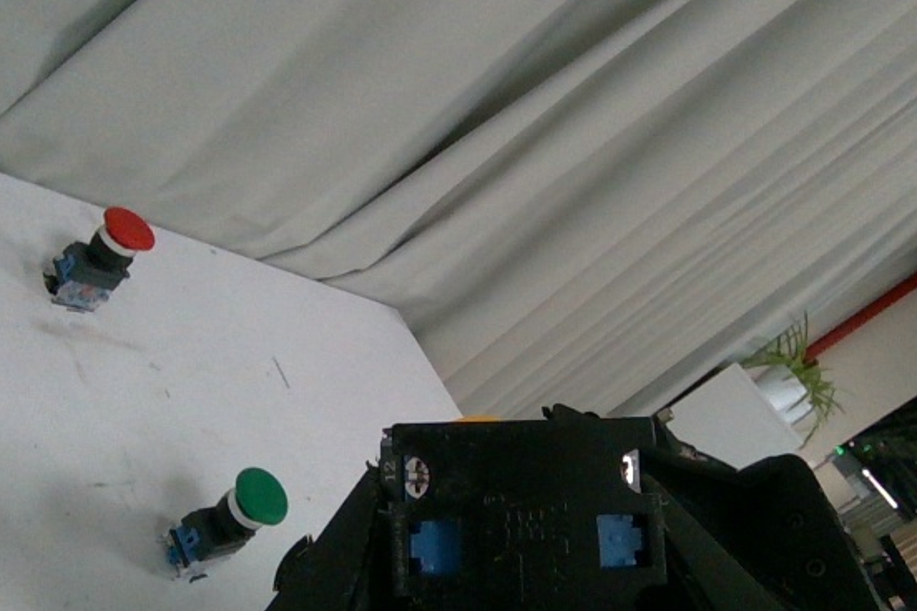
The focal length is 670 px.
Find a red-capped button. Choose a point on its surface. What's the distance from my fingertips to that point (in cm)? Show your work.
Where the fingertips would meet: at (501, 470), depth ≈ 10.2 cm
Red-capped button: at (127, 226), depth ≈ 46.3 cm
Ahead = object depth − fingertip depth = 46.3 − 10.2 = 36.1 cm
Right of the fingertips ≈ -23.1 cm
Down from the fingertips ≈ -9.5 cm
Straight-line distance = √(ahead² + right² + down²) = √(36.1² + (-23.1)² + (-9.5)²) = 43.9 cm
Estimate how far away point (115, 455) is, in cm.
42.4
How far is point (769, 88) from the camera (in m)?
0.870
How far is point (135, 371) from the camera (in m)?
0.490
